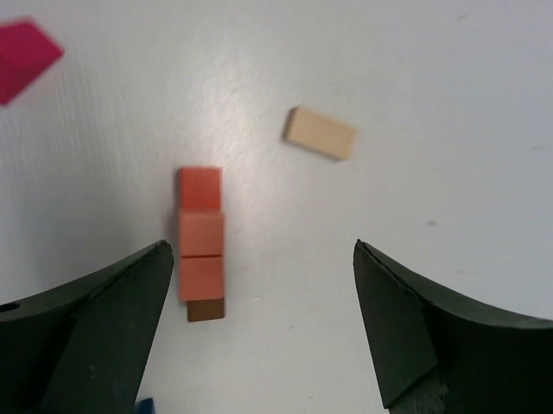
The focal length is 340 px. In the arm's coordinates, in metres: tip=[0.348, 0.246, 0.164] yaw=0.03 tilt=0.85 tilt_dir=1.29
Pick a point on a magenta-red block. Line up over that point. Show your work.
Magenta-red block: at (28, 51)
Going straight down, the gripper lands at: (225, 224)
Error right in the picture ≈ -0.124 m
Error up in the picture ≈ 0.116 m
Picture right, in the arm's axes = (cos(yaw), sin(yaw)) = (cos(0.03), sin(0.03)) = (1.000, 0.030)
Picture up, in the arm's axes = (-sin(yaw), cos(yaw)) = (-0.030, 1.000)
Move = error right × picture right + error up × picture up = -0.124 × (1.000, 0.030) + 0.116 × (-0.030, 1.000) = (-0.127, 0.112) m
Target = tip + move = (0.348, 0.246) + (-0.127, 0.112) = (0.221, 0.358) m
Distance to move = √((-0.127)² + 0.112²) = 0.169 m
Lined up before the move (within 0.02 m)? 0.169 ≥ 0.02, so no
